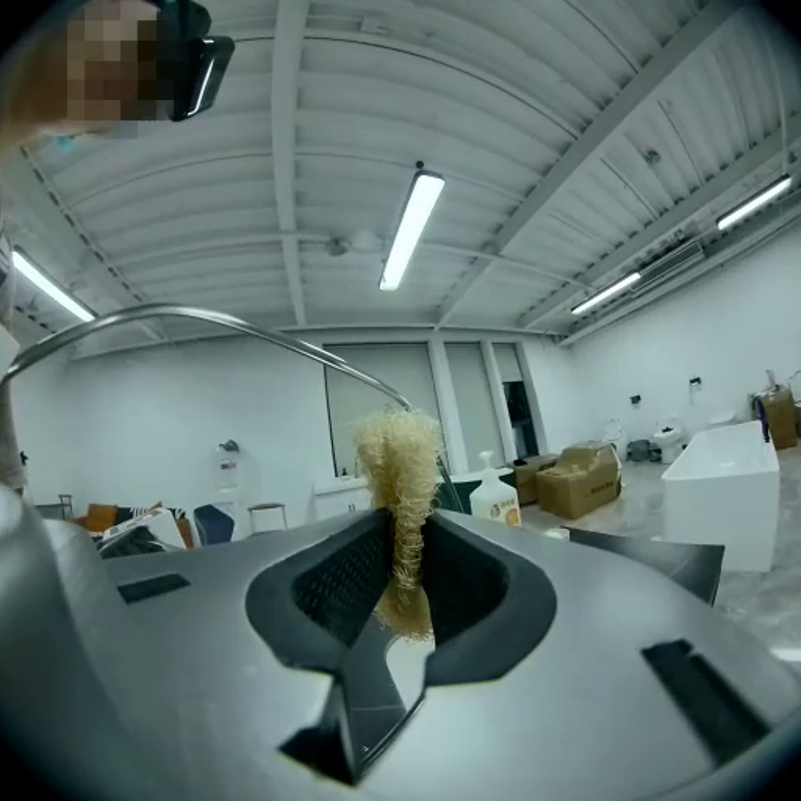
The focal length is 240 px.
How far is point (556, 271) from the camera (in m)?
2.75
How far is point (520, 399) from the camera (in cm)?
434.8
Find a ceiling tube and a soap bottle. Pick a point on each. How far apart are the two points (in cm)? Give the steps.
Ceiling tube: at (427, 185), depth ≈ 122.1 cm
Soap bottle: at (493, 501), depth ≈ 47.4 cm
Offset in the image plane ≈ 159.8 cm
Depth offset = 122.1 − 47.4 = 74.7 cm
Total distance = √(offset in the image plane² + depth offset²) = √(159.8² + 74.7²) = 176.4 cm
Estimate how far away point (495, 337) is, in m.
4.18
